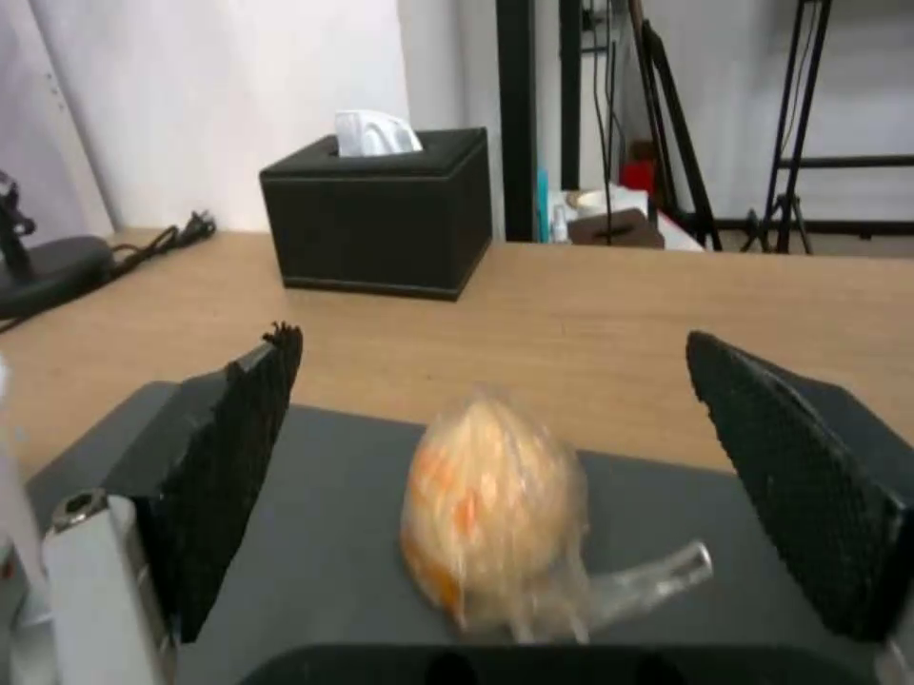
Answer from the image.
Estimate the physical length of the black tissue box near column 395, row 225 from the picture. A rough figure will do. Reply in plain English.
221 millimeters.
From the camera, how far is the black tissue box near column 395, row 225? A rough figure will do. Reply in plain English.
It's 414 millimeters away.
